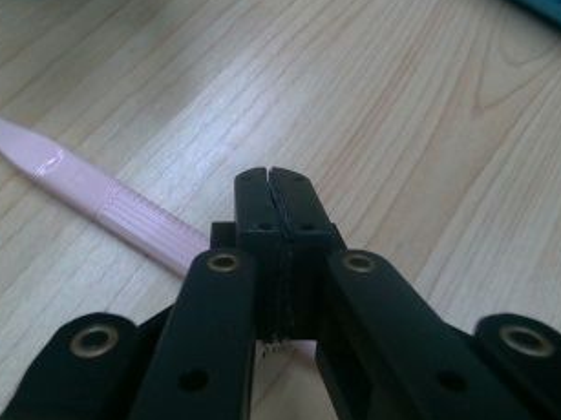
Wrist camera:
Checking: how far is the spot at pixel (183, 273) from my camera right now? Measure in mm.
The spot at pixel (183, 273) sits about 109mm away.
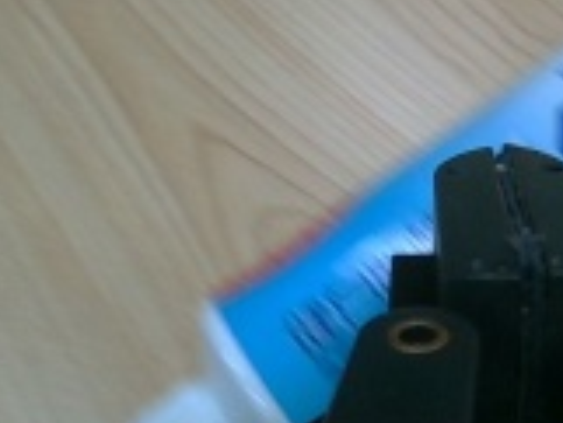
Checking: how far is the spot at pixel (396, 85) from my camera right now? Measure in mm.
The spot at pixel (396, 85) sits about 183mm away.
